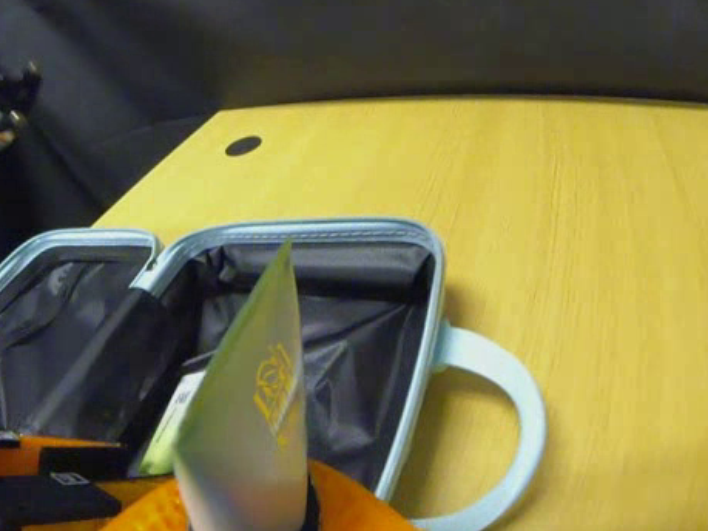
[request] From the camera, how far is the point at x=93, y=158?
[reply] 82.5 centimeters
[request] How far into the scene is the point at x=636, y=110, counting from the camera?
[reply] 55.3 centimeters
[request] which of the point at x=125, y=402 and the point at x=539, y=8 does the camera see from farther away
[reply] the point at x=539, y=8
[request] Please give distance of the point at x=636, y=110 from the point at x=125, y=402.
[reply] 68.6 centimeters
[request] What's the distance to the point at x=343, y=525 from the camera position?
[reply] 10.4 centimeters
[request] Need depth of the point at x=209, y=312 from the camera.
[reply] 41.2 centimeters
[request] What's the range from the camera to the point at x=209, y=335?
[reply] 40.2 centimeters
